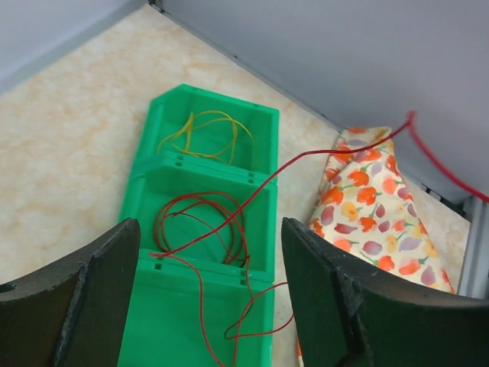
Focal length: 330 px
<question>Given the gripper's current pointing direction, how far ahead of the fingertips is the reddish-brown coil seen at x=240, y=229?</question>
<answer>147 mm.</answer>
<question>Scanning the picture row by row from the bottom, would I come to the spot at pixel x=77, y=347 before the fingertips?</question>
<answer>Yes.</answer>
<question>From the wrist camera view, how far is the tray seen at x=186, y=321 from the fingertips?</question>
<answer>273 mm.</answer>
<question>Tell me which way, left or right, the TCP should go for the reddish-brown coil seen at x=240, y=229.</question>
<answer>Right.</answer>
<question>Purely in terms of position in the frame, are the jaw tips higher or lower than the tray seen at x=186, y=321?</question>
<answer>Higher.</answer>
